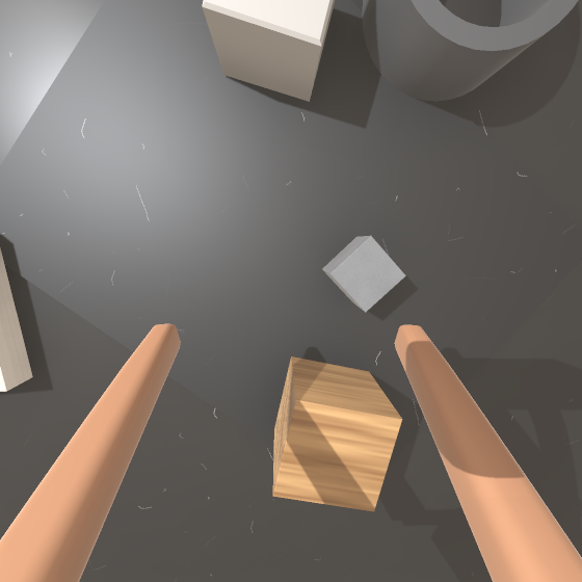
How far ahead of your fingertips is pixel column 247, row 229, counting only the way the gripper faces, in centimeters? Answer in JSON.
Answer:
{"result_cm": 10.3}
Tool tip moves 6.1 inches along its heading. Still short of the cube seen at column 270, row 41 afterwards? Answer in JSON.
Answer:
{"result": false}
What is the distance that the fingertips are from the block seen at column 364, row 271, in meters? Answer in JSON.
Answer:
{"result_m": 0.080}
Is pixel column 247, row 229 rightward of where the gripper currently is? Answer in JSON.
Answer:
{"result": false}
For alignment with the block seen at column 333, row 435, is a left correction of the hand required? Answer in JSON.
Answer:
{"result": false}
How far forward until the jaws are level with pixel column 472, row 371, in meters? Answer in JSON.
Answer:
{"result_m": 0.063}
